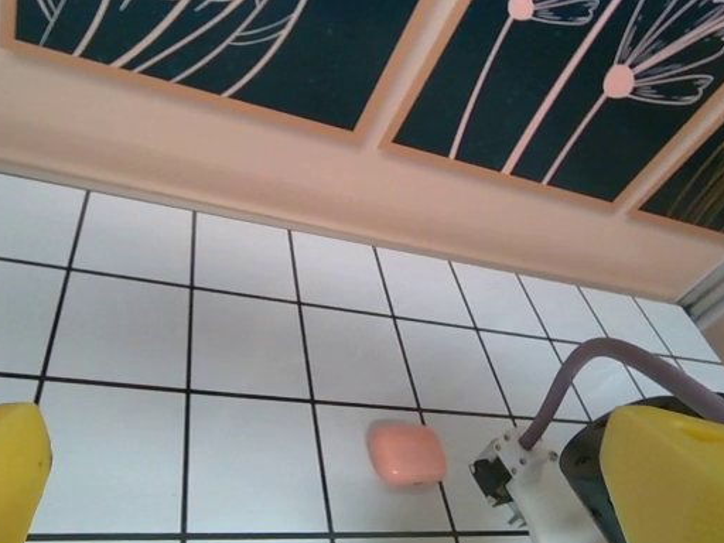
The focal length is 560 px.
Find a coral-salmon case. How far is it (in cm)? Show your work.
Position in the image: (403, 453)
Endpoints: (368, 453), (444, 453)
Span in pixels = 444 - 368 = 76 px
True span ≈ 6.1 cm
Depth = focal length × true span / span in pixels = 560 × 6.1 / 76 = 44.9 cm
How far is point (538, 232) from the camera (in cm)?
69.4
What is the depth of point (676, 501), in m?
0.076
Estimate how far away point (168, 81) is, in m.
0.496
